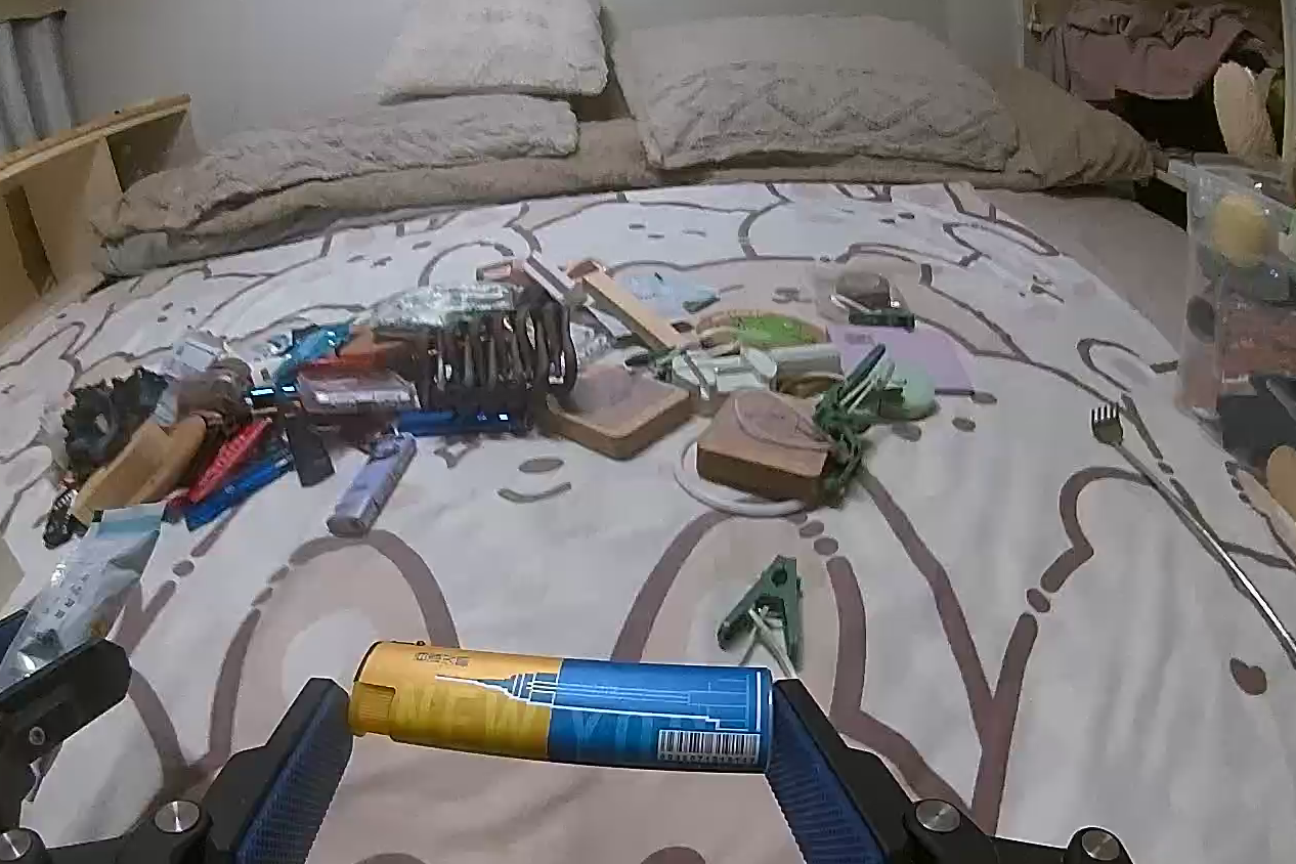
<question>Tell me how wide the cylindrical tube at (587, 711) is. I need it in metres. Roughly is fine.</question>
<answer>0.02 metres.</answer>
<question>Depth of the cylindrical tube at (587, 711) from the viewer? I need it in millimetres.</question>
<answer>103 millimetres.</answer>
